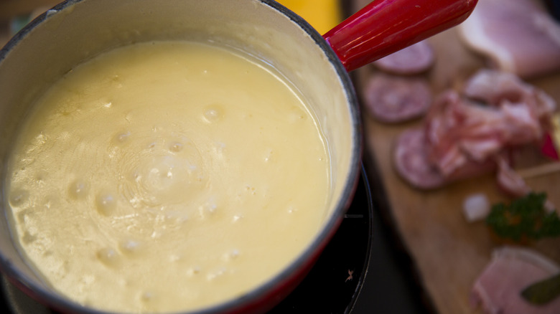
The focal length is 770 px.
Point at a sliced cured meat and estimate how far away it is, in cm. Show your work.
Location: (396, 97)
Edge pixels: (363, 97), (431, 98)
Size in pixels = √((431 − 363)² + (98 − 97)²) = 68 px
Physical size ≈ 5.4 cm
Distance = focal length × physical size / size in pixels = 770 × 5.4 / 68 = 61.1 cm
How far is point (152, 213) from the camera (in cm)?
38.6
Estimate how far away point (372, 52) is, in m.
0.388
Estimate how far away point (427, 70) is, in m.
0.626
